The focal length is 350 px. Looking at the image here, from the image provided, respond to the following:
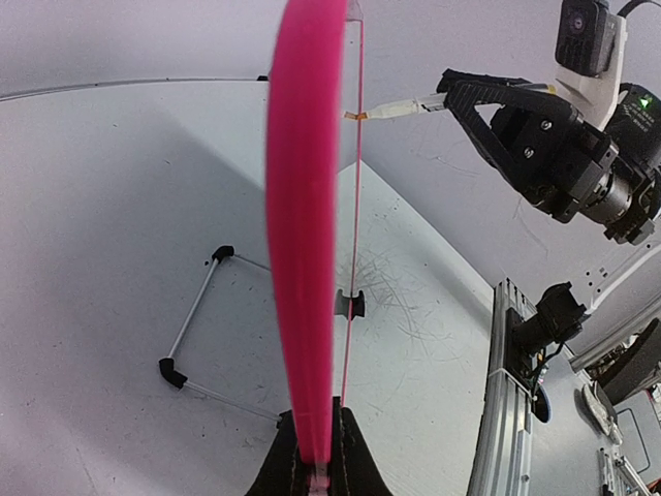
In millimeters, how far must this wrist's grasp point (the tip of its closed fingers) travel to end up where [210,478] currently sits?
172

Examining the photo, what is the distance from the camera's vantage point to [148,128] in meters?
0.41

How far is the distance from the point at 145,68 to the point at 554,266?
35.43 inches

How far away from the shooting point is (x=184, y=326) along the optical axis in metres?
0.27

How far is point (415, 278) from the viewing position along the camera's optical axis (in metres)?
0.54

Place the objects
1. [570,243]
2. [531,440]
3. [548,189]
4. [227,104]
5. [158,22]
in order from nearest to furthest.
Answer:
[548,189] → [531,440] → [158,22] → [227,104] → [570,243]

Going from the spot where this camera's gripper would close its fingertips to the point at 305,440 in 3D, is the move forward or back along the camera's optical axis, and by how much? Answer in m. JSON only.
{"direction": "back", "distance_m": 0.031}

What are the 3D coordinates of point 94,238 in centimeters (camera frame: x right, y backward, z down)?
(-20.2, -26.9, -0.3)

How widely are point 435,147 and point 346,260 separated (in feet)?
1.23

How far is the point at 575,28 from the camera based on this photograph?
0.15 m

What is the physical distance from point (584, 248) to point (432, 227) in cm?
35.3

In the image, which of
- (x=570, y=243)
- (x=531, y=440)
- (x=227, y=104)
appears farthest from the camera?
(x=570, y=243)

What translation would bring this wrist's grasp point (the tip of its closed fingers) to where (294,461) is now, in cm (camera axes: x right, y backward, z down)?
(-0.6, 2.6, -0.3)

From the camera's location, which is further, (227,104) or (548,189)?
(227,104)

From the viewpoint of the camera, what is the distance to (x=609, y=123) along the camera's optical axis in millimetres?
198

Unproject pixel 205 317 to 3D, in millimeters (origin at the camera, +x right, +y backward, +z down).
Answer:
(-101, -289, 66)

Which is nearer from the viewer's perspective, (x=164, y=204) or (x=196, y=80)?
(x=164, y=204)

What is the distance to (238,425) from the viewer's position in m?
0.24

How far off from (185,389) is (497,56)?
742 mm

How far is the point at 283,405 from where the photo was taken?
273 mm

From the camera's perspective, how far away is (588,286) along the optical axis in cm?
45.5

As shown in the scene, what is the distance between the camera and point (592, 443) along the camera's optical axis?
1.717ft

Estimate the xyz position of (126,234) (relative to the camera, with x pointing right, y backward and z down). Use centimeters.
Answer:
(-18.1, -29.3, -0.7)

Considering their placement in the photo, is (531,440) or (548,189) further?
(531,440)

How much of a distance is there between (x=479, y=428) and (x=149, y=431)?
396 mm

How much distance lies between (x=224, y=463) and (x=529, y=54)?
78.7cm

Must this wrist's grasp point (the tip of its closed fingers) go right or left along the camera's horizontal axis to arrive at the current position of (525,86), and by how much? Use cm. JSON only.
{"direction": "right", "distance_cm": 12.5}
